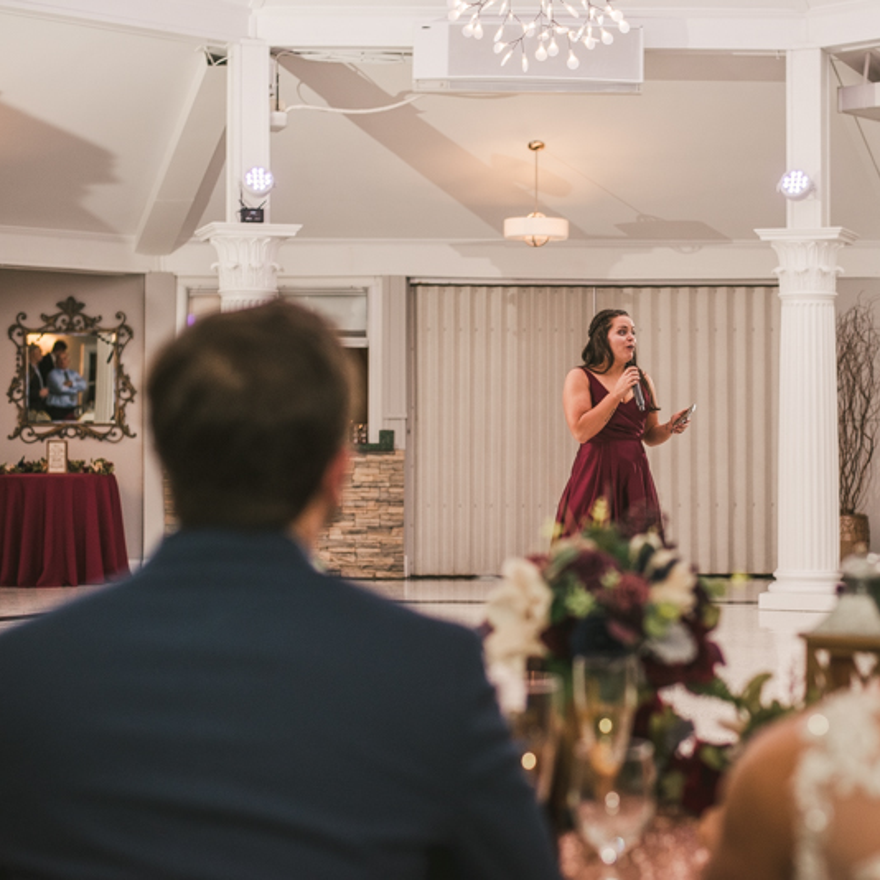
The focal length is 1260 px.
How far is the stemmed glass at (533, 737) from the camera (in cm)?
154.3
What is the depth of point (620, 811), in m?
1.415
